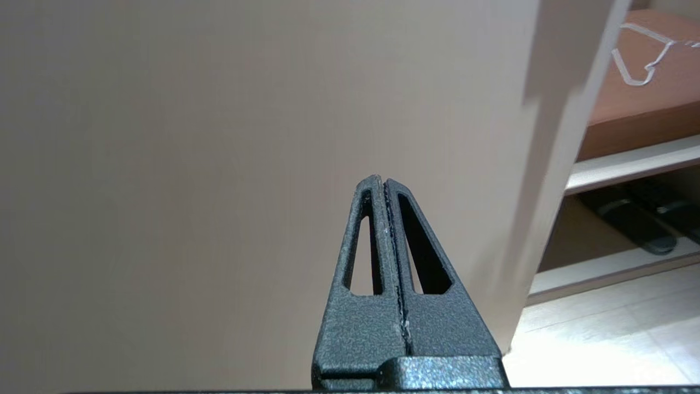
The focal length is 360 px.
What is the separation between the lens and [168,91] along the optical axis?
300mm

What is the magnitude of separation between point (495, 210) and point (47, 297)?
22.68 inches

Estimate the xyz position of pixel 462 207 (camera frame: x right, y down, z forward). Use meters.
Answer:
(0.150, 0.007, 0.479)

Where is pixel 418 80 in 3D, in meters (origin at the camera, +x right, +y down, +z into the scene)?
(0.066, -0.117, 0.345)

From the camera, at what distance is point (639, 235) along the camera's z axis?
3.075 feet

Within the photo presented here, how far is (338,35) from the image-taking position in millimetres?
301

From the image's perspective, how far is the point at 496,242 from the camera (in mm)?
548

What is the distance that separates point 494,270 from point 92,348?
619mm

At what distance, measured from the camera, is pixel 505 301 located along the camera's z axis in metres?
0.684

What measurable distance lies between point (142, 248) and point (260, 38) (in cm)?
27.0

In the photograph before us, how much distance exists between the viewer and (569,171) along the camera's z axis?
18.92 inches

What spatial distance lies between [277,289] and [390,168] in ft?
0.780

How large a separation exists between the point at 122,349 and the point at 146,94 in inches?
15.88

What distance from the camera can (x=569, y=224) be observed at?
102.6 centimetres

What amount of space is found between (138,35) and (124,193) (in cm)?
15.8

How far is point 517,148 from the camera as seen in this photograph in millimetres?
432

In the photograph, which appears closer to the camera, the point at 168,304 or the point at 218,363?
the point at 168,304

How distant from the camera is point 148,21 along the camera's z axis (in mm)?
265

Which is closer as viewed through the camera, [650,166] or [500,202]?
[500,202]

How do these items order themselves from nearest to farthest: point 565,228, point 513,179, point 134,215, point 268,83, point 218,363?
point 268,83 < point 134,215 < point 513,179 < point 218,363 < point 565,228

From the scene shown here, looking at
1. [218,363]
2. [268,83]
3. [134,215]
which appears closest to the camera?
[268,83]

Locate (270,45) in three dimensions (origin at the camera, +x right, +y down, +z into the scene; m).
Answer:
(-0.066, -0.129, 0.295)

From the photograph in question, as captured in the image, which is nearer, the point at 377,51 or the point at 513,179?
the point at 377,51
